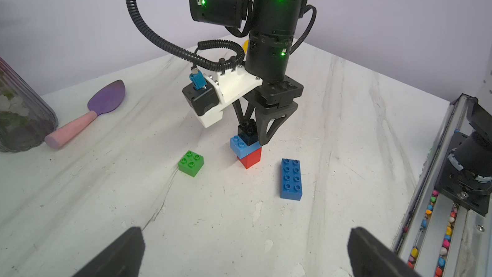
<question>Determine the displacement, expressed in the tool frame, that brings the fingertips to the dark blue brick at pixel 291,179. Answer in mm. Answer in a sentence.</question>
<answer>The fingertips will meet the dark blue brick at pixel 291,179 after a gripper-frame move of 70 millimetres right, 156 millimetres down and 214 millimetres forward.</answer>
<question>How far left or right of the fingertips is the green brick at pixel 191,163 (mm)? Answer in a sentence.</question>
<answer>For the fingers to line up with the green brick at pixel 191,163, the hand should shift 103 millimetres left.</answer>
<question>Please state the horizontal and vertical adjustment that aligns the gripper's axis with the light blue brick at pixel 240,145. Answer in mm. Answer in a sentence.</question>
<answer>The sideways and vertical offset from the gripper's axis to the light blue brick at pixel 240,145 is 17 millimetres left and 103 millimetres down.</answer>
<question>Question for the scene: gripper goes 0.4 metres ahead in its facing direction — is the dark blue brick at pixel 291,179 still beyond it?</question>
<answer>No.</answer>
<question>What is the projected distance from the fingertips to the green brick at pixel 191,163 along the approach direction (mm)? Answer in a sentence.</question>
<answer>Along where the gripper points, the separation between its tips and the green brick at pixel 191,163 is 233 millimetres.</answer>
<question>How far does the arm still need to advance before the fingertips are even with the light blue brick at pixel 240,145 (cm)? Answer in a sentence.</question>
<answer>Ignoring sideways offset, the light blue brick at pixel 240,145 is ahead of the fingertips along the gripper's pointing direction by 23.0 centimetres.</answer>
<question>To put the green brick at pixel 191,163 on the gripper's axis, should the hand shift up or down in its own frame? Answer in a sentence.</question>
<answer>For pointing at the green brick at pixel 191,163, the required vertical shift in the gripper's frame is down.</answer>
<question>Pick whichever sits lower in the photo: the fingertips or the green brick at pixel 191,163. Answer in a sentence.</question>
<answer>The fingertips are lower in the photo.</answer>
